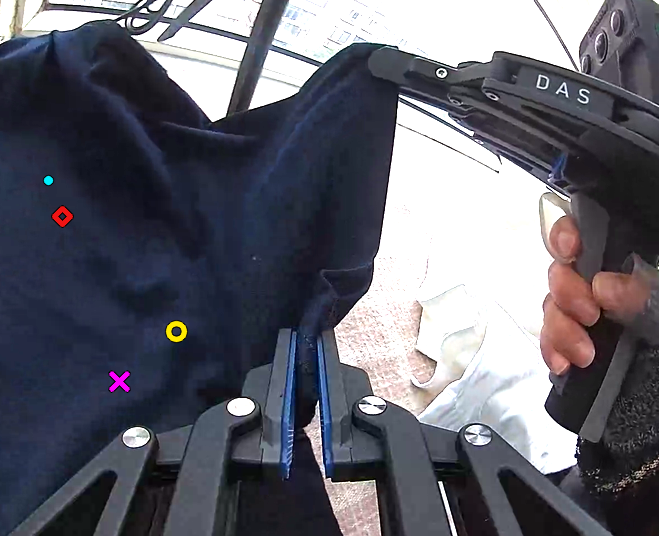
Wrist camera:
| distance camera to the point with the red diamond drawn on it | 0.125 m. |
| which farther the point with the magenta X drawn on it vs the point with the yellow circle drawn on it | The point with the yellow circle drawn on it. |
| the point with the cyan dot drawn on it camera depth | 0.123 m. |
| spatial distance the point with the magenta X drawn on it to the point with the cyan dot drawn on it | 0.105 m. |
